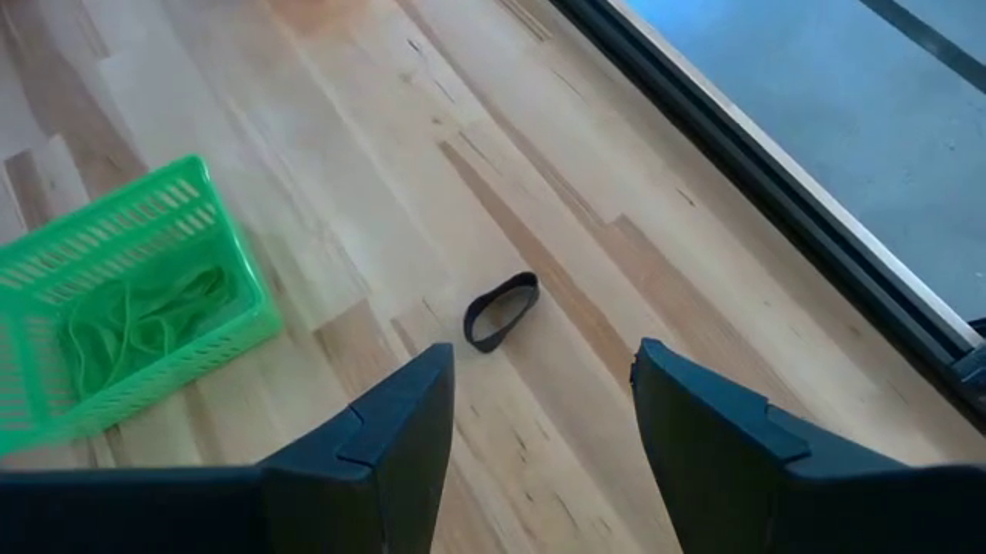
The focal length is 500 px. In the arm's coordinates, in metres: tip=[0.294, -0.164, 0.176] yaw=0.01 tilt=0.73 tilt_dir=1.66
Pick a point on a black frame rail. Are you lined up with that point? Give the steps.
Black frame rail: at (929, 340)
Where the gripper would land if lowered straight down: (545, 430)
Gap right in the picture ≈ 0.210 m
Gap up in the picture ≈ 0.044 m
Picture right, in the arm's axes = (cos(yaw), sin(yaw)) = (cos(0.01), sin(0.01)) = (1.000, 0.010)
Picture up, in the arm's axes = (-sin(yaw), cos(yaw)) = (-0.010, 1.000)
Move = gap right * picture right + gap up * picture up = 0.210 * (1.000, 0.010) + 0.044 * (-0.010, 1.000) = (0.210, 0.046) m
Goal = tip + move = (0.294, -0.164) + (0.210, 0.046) = (0.504, -0.118) m
Distance to move = sqrt(0.210^2 + 0.046^2) = 0.215 m
Lined up (within 0.02 m)? 0.215 >= 0.02, so no
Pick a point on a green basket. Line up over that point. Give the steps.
Green basket: at (156, 228)
Where the gripper would land if lowered straight down: (545, 430)
Gap right in the picture ≈ -0.238 m
Gap up in the picture ≈ 0.118 m
Picture right, in the arm's axes = (cos(yaw), sin(yaw)) = (cos(0.01), sin(0.01)) = (1.000, 0.010)
Picture up, in the arm's axes = (-sin(yaw), cos(yaw)) = (-0.010, 1.000)
Move = gap right * picture right + gap up * picture up = -0.238 * (1.000, 0.010) + 0.118 * (-0.010, 1.000) = (-0.239, 0.116) m
Goal = tip + move = (0.294, -0.164) + (-0.239, 0.116) = (0.055, -0.048) m
Distance to move = sqrt((-0.239)^2 + 0.116^2) = 0.266 m
Lined up already (within 0.02 m)? 0.266 >= 0.02, so no
